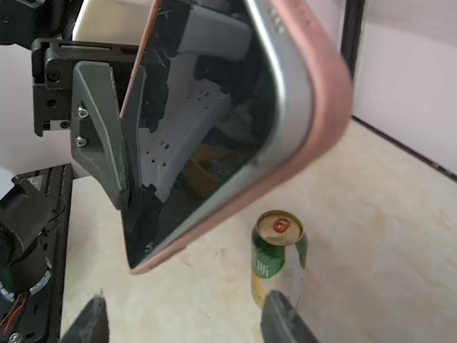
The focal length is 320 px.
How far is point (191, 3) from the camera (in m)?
0.092
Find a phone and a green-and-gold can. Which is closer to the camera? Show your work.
Phone: at (238, 100), depth ≈ 7.0 cm
Green-and-gold can: at (280, 239), depth ≈ 37.0 cm
Depths: 7.0 < 37.0
Closer: phone
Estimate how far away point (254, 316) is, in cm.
41.5
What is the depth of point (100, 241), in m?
0.551
